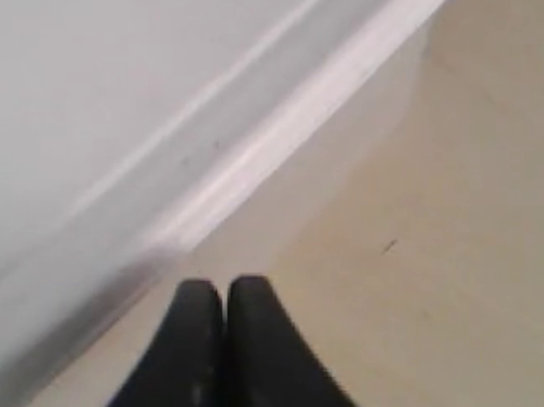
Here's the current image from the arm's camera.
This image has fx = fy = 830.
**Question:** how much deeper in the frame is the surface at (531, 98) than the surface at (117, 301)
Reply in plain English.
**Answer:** The distance from the camera to the surface at (531, 98) exceeds that to the surface at (117, 301) by 3.2 in.

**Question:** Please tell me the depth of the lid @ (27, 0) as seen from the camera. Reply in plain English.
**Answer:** The picture puts the lid @ (27, 0) at a depth of 6.1 in.

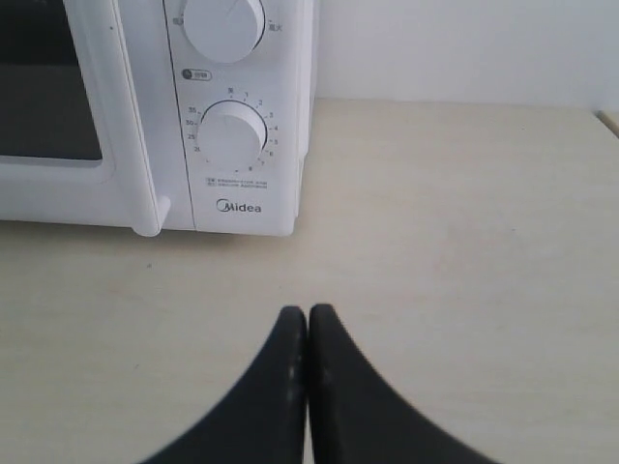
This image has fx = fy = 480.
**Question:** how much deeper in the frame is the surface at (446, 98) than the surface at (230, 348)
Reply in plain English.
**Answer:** The distance from the camera to the surface at (446, 98) exceeds that to the surface at (230, 348) by 13.8 in.

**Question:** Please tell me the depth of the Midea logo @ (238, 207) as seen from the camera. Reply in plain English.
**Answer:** The picture puts the Midea logo @ (238, 207) at a depth of 15.0 in.

